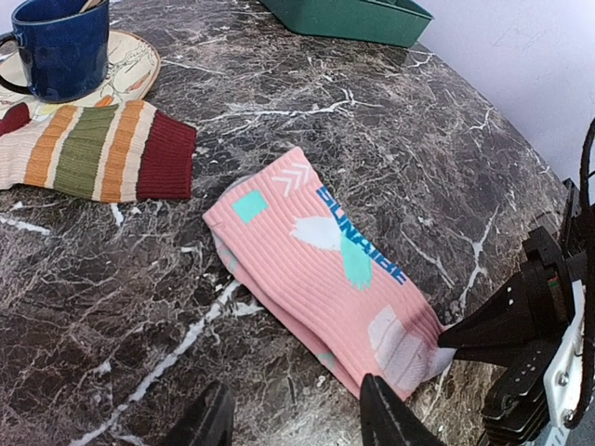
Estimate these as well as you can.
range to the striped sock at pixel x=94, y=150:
0.20 m
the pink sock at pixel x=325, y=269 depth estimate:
0.20 m
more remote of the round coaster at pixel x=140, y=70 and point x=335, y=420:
The round coaster at pixel x=140, y=70
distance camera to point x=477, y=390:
0.21 m
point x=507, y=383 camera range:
0.11 m
